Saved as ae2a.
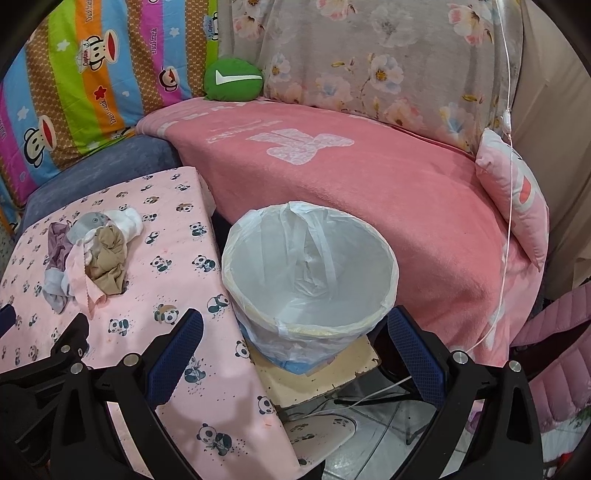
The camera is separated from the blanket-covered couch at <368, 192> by 40.5 cm.
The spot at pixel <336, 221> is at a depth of 39.6 cm.
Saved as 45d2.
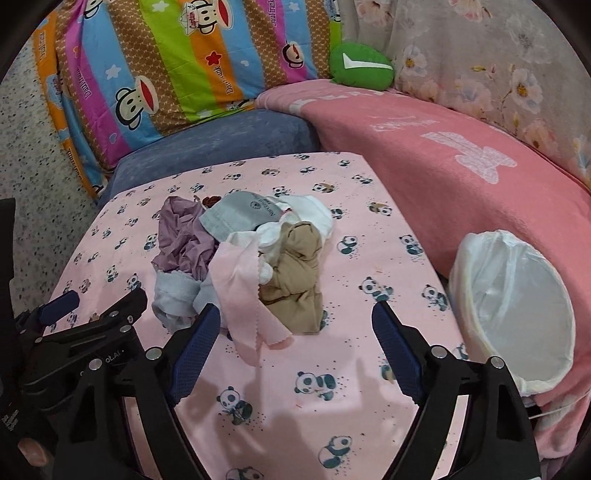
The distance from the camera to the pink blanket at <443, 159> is 35.1 cm.
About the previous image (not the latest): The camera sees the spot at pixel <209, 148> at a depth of 54.4 cm.
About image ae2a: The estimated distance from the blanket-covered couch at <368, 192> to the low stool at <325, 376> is 37.7 cm.
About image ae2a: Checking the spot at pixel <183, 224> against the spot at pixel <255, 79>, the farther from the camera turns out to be the spot at pixel <255, 79>.
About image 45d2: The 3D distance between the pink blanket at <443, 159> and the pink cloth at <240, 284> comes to 42.1 cm.
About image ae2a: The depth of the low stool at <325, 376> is 41.8 cm.
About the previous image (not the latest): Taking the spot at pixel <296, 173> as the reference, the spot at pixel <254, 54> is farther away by 51.2 cm.
